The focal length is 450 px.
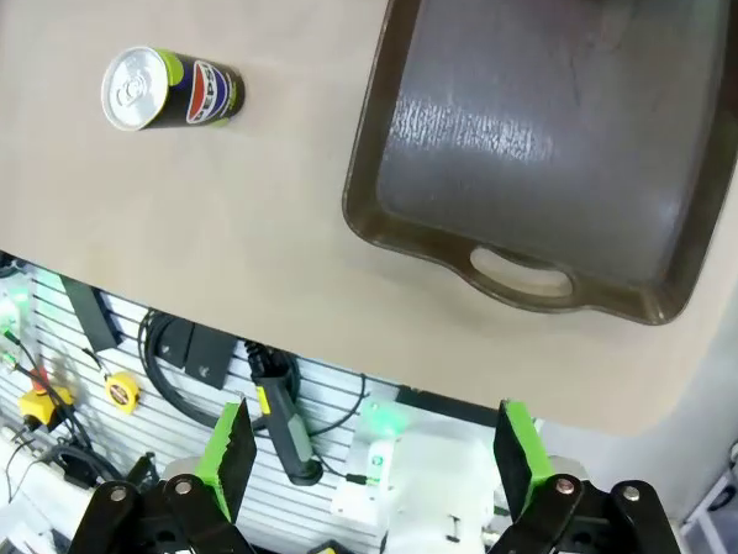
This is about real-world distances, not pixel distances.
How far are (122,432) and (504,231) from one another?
27.82 inches

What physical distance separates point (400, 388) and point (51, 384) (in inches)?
24.90

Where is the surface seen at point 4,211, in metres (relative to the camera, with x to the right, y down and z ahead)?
(-0.426, -0.080, 0.397)

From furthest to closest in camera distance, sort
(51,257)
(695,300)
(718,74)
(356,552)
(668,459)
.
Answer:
1. (668,459)
2. (356,552)
3. (51,257)
4. (695,300)
5. (718,74)

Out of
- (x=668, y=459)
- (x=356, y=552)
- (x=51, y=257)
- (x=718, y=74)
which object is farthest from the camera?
(x=668, y=459)

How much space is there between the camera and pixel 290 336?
0.388 metres

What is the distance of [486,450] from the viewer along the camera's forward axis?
1.787 ft

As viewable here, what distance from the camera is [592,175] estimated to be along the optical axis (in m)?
0.301

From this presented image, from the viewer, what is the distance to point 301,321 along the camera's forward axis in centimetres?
38.1

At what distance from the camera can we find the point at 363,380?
0.558 meters

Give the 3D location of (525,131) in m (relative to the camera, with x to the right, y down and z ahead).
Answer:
(0.113, -0.106, 0.300)

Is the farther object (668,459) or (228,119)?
(668,459)

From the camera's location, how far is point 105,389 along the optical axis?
2.021 feet

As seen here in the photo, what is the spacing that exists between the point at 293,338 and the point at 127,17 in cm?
33.2

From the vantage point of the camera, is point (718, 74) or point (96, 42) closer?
point (718, 74)

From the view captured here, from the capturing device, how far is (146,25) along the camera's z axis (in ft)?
1.028

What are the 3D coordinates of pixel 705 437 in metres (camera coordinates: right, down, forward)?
(1.311, 0.614, 1.312)

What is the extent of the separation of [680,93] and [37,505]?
128.9 centimetres

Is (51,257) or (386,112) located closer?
(386,112)

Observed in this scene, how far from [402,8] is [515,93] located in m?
0.100

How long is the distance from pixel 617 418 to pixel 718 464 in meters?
1.698

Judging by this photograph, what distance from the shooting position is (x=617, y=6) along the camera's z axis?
0.834ft

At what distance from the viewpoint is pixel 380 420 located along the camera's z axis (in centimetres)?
56.3
